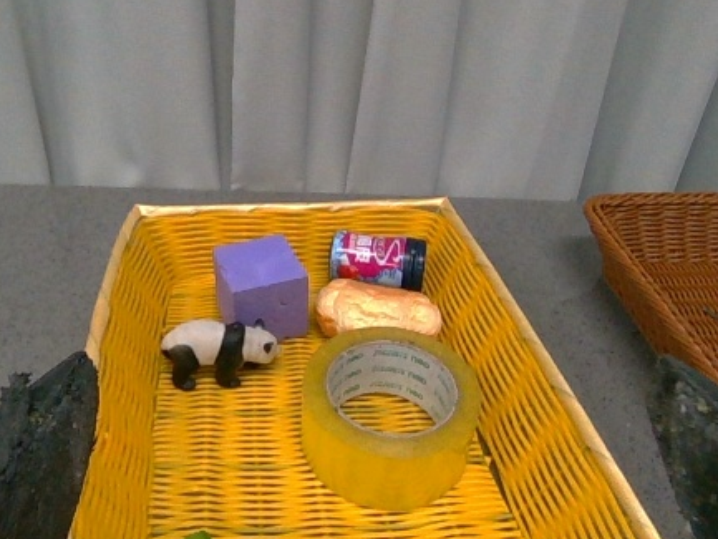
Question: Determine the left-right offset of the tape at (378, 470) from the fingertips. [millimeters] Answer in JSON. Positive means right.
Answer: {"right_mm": 31}

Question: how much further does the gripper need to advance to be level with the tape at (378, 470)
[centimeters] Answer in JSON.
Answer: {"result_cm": 18.2}

